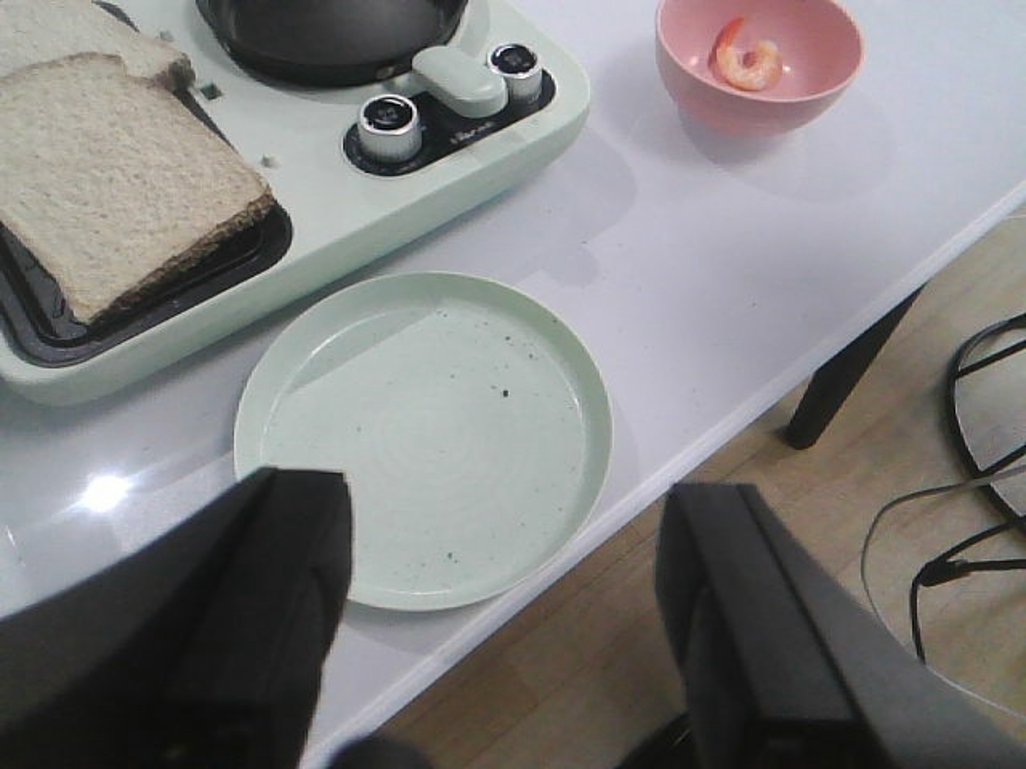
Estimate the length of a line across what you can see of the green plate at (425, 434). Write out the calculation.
Physical size ≈ 18.2 cm
Edges: (313, 306), (550, 560)
Size in the image = sqrt((550 - 313)^2 + (560 - 306)^2) = 347 px
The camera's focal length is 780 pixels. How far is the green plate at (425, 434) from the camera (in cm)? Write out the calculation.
Distance from the camera = focal length * physical size / size in the image = 780 * 18.2 / 347 = 40.9 cm
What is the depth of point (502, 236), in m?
0.48
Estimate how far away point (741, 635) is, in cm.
8.1
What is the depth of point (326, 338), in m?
0.42
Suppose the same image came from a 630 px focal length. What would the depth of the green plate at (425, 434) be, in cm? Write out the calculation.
Distance from the camera = focal length * physical size / size in the image = 630 * 18.2 / 347 = 33.0 cm
